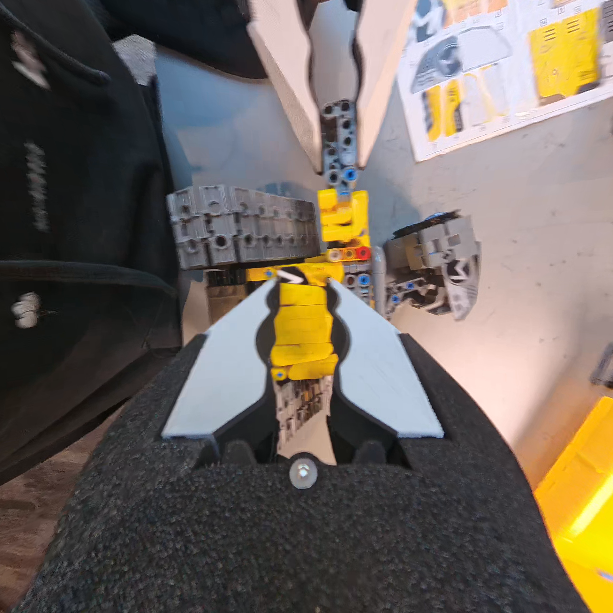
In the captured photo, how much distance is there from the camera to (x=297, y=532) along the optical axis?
44mm

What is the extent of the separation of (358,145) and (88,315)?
0.196 m

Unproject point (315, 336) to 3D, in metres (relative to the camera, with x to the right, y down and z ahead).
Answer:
(0.005, 0.018, 0.155)

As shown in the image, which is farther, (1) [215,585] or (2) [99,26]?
(2) [99,26]

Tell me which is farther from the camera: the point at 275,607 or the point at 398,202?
the point at 398,202

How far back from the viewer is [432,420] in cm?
6.5

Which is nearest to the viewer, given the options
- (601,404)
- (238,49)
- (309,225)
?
(309,225)

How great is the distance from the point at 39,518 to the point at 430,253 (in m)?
2.142

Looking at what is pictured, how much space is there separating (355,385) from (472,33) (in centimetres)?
29.5

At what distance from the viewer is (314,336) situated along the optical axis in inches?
6.12

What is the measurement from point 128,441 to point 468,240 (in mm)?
185

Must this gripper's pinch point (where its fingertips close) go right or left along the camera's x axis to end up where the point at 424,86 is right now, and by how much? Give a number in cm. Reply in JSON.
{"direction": "right", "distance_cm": 9.8}

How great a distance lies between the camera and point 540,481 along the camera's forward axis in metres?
0.272

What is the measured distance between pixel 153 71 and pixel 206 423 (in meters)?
0.311

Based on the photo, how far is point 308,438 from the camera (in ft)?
0.941

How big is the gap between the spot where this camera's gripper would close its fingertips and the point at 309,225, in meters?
0.047

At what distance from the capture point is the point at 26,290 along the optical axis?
0.135 meters

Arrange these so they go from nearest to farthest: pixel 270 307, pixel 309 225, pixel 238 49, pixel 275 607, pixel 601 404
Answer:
pixel 275 607 → pixel 270 307 → pixel 309 225 → pixel 238 49 → pixel 601 404

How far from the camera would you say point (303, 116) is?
0.401 ft

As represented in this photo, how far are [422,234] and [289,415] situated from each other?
0.460 ft

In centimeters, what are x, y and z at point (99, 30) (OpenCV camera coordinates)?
(-15.0, -20.0, 18.6)

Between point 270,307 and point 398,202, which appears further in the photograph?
point 398,202

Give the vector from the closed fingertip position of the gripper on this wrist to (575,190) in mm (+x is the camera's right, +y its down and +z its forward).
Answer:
(229, -85, 66)

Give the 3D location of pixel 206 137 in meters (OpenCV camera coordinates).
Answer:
(-0.091, -0.154, 0.234)

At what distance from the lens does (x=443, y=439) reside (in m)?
0.062

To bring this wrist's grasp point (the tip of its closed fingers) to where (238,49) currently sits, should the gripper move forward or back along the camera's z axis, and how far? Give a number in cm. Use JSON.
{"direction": "forward", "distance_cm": 5.2}

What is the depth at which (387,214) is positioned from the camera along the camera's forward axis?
23.5 centimetres
